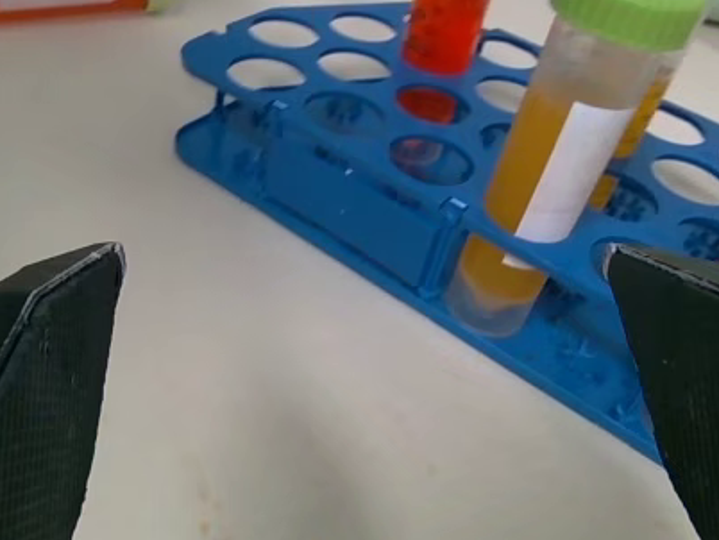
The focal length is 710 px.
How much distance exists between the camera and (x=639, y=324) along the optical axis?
3.71 inches

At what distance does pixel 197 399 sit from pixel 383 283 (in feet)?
0.24

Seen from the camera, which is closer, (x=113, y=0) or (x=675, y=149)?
(x=675, y=149)

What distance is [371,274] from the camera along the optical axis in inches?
9.45

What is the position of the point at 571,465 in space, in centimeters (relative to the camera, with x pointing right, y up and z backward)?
(6.1, -5.7, -21.3)

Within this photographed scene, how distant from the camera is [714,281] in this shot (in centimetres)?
8.1

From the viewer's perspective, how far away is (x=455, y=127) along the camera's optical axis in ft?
0.79

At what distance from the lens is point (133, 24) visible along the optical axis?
1.130 ft

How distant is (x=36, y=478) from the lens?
0.07 m

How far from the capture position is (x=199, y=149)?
10.54 inches

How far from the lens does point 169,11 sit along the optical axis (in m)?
0.36

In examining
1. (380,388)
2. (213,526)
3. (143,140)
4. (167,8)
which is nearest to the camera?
(213,526)

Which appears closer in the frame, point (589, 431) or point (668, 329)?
point (668, 329)

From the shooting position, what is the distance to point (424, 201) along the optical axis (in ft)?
0.69

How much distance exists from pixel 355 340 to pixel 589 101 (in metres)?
0.10

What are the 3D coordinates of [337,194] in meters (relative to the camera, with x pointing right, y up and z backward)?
(-0.007, 0.025, -0.229)

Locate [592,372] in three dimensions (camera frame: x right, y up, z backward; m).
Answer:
(0.071, -0.031, -0.224)

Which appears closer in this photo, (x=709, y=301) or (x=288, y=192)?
(x=709, y=301)

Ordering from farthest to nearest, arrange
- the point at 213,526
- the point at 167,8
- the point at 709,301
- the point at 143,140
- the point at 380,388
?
the point at 167,8, the point at 143,140, the point at 380,388, the point at 213,526, the point at 709,301

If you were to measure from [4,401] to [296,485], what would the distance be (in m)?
0.14

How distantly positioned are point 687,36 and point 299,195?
0.13 meters

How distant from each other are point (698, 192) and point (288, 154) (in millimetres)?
151

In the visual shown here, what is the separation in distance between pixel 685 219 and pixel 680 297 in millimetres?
159
